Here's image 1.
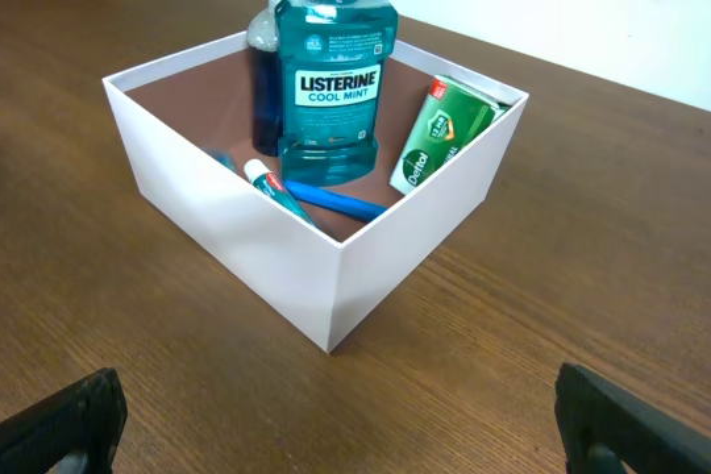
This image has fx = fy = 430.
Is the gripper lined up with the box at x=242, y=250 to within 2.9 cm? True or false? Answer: False
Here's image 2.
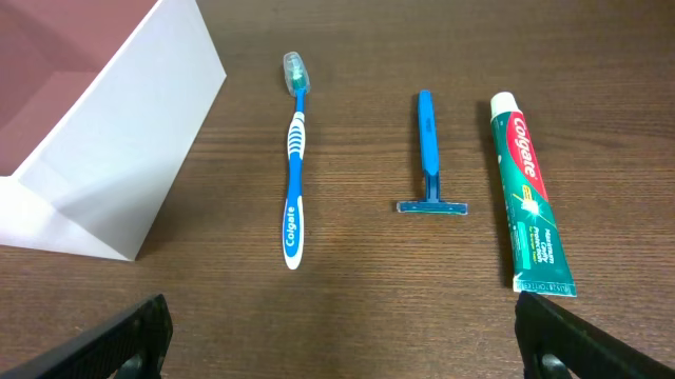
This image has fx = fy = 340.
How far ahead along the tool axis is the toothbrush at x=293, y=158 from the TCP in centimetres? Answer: 16.0 cm
